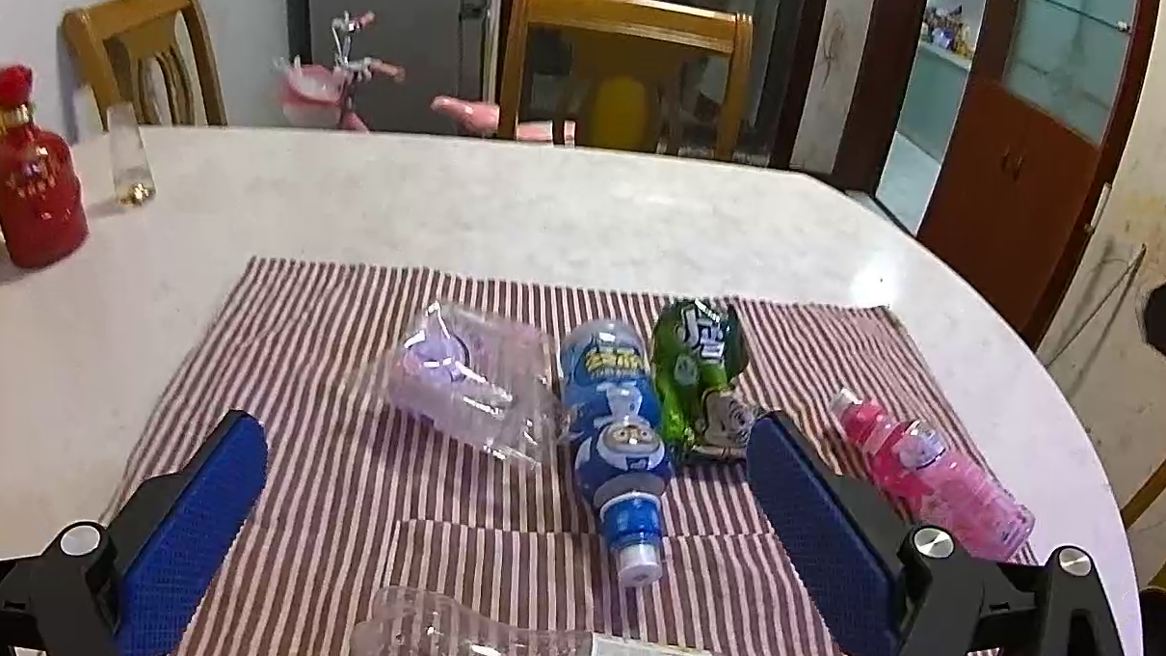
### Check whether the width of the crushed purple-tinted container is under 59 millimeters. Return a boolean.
false

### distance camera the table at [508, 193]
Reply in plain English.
656 millimeters or so.

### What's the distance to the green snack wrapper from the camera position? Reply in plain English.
About 355 millimeters.

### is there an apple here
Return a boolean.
false

